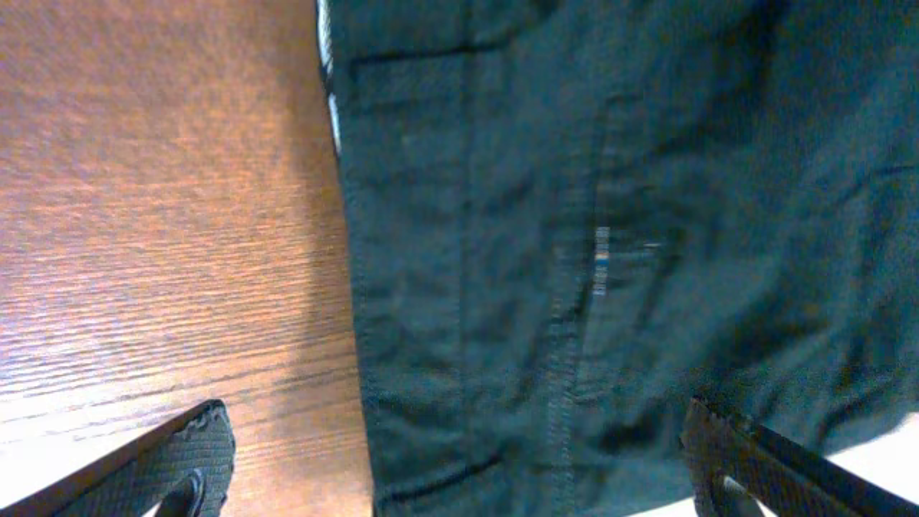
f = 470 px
<question>7.2 centimeters forward along the gripper axis — would that still leave it short of the dark garment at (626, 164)?</question>
<answer>Yes</answer>
<question>From the wrist camera, does the dark garment show up left or right of the gripper? Tell me briefly.</question>
<answer>Right, as far as I can tell.</answer>
